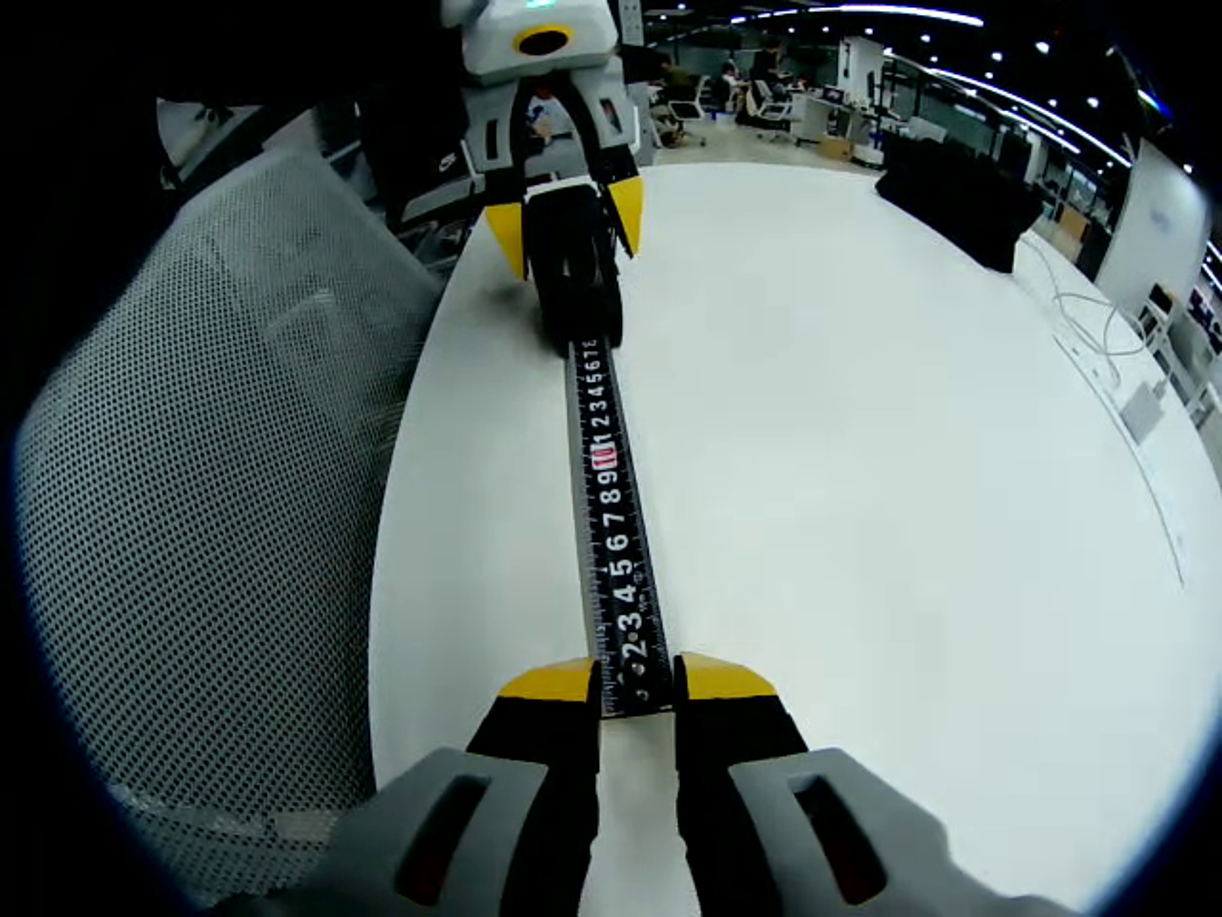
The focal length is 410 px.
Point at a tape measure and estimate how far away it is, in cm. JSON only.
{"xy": [617, 572], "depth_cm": 14.4}
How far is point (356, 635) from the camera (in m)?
0.160
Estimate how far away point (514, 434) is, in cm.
19.7
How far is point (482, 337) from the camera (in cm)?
24.9
